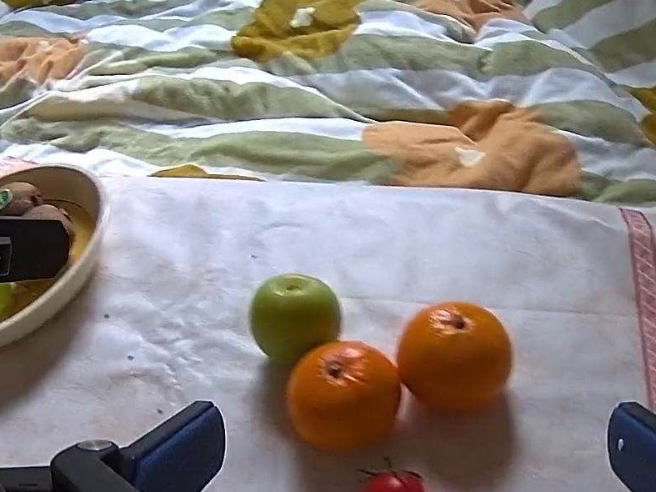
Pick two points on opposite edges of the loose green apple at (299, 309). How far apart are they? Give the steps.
Physical span ≈ 5.2 cm
Edge pixels: (252, 336), (333, 291)
Span in pixels = √((333 − 252)² + (336 − 291)²) = 93 px
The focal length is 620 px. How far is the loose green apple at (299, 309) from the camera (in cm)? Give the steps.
Distance = focal length × physical span ÷ span in pixels = 620 × 5.2 ÷ 93 = 34.7 cm
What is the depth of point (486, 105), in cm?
86.1
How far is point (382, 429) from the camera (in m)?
0.301
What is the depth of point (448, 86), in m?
0.878
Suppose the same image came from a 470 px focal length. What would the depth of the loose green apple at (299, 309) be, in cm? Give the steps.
Distance = focal length × physical span ÷ span in pixels = 470 × 5.2 ÷ 93 = 26.3 cm
